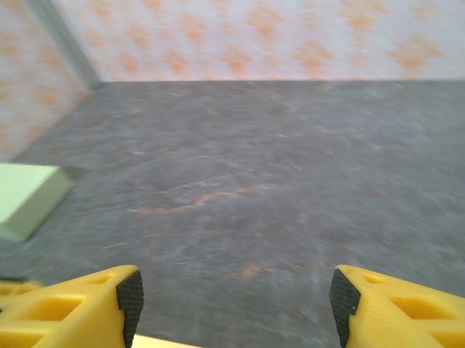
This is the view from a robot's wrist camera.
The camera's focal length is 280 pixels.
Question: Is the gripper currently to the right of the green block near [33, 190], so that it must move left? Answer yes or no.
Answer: Yes.

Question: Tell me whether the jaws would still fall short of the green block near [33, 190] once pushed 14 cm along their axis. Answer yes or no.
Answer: Yes.

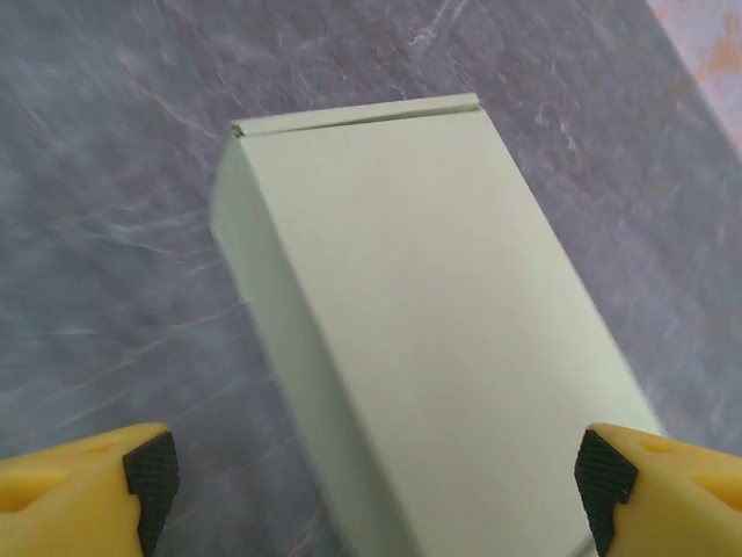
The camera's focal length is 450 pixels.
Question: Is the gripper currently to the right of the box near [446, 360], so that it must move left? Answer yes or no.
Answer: No.

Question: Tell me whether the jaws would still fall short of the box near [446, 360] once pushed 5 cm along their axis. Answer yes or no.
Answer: No.

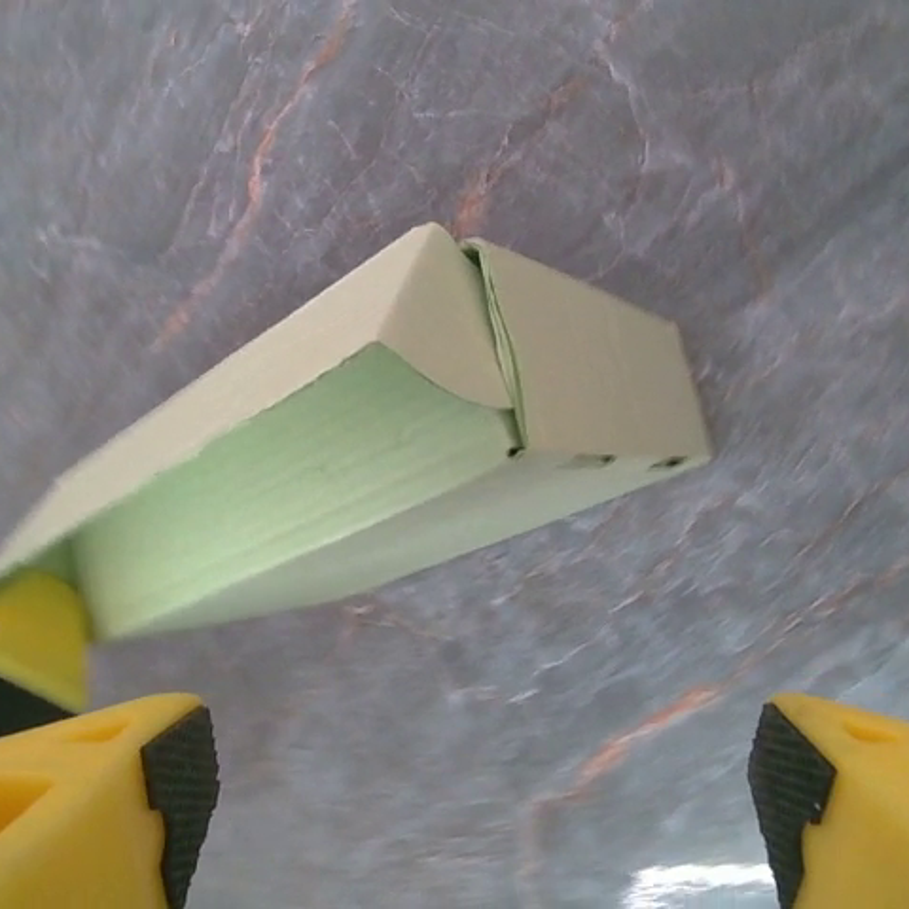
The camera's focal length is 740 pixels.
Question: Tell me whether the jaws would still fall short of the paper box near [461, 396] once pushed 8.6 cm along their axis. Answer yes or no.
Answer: No.

